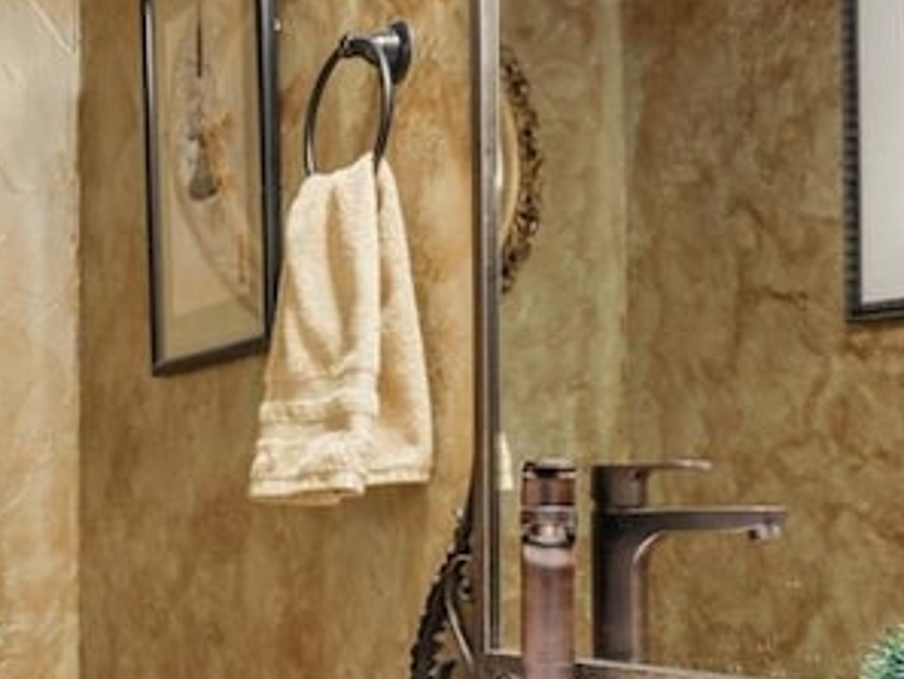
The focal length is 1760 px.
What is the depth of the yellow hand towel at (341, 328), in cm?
177.6
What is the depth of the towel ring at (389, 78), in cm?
180.9
